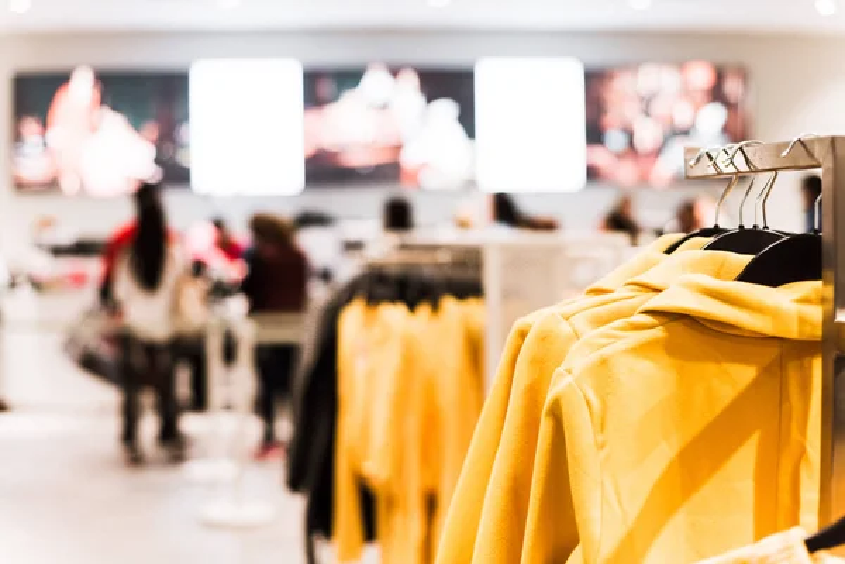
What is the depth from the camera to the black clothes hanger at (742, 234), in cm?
112.6
